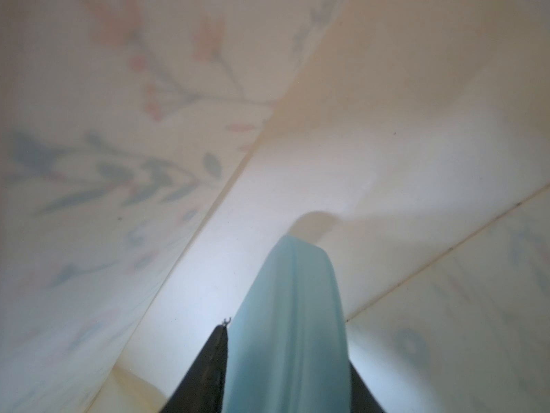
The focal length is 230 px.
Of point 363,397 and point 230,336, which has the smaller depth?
Point 363,397
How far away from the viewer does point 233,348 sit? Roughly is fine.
3 inches
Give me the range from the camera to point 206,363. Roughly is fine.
3 inches
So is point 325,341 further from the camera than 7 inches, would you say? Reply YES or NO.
NO
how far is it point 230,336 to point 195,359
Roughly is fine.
1 inch
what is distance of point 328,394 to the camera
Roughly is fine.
3 inches
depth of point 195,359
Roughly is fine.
3 inches
